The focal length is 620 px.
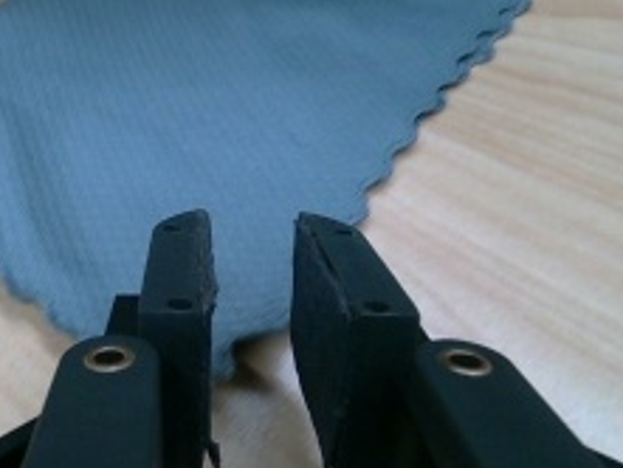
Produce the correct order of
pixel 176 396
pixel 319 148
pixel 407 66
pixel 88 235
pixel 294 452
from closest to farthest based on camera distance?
1. pixel 176 396
2. pixel 294 452
3. pixel 88 235
4. pixel 319 148
5. pixel 407 66

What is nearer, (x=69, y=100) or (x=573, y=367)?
(x=573, y=367)

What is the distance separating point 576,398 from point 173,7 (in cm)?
15.0

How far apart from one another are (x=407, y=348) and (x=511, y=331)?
67 millimetres

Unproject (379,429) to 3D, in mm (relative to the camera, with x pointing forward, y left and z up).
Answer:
(75, -8, -23)

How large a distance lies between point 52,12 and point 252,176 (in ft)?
0.291

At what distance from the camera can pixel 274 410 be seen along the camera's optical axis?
11.6 centimetres

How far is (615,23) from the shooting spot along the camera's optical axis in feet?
0.648

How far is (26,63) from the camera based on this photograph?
0.165 m

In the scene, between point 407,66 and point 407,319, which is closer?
point 407,319

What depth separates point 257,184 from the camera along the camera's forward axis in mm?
148

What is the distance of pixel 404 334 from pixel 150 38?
0.139 metres

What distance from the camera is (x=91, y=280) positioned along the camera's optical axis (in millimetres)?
120

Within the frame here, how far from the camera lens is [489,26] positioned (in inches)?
7.54

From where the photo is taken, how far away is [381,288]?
7.6 centimetres

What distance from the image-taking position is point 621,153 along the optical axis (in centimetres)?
16.5

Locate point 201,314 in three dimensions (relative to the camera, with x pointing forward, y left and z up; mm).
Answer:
(68, 13, -9)

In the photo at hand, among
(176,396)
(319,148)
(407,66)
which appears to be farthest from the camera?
(407,66)

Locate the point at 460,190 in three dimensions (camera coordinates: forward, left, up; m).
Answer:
(0.153, -0.034, 0.010)

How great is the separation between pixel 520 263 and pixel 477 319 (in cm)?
1.8

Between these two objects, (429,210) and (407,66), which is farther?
(407,66)

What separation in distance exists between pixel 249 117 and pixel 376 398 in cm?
10.4

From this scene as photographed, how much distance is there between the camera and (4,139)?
5.85 inches
